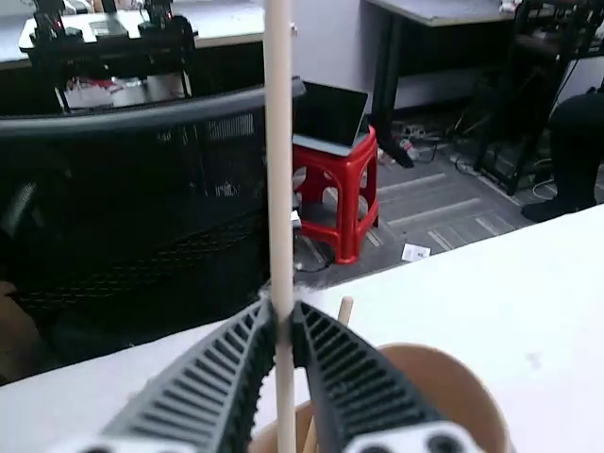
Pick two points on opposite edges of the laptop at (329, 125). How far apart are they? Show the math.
True size ≈ 20.3 cm
Edges: (325, 151), (337, 88)
Size in the image = √((337 − 325)² + (151 − 88)²) = 64 px
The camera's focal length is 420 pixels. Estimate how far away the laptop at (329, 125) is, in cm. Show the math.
Distance = focal length × true size / size in the image = 420 × 20.3 / 64 = 133.2 cm
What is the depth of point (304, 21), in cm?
194.2
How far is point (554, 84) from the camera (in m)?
1.61
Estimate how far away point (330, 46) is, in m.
2.06
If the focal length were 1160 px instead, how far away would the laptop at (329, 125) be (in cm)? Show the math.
Distance = focal length × true size / size in the image = 1160 × 20.3 / 64 = 367.9 cm
